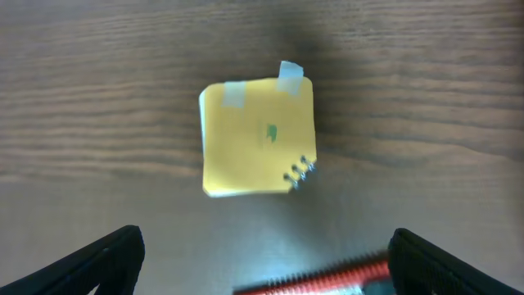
The red utility knife near 328,274 lies to the gripper's right.
In the pointing direction, the distance still to close between the jaws and the red utility knife near 328,274 is 6 centimeters.
To line up on the red utility knife near 328,274, the camera view shows the gripper should go down.
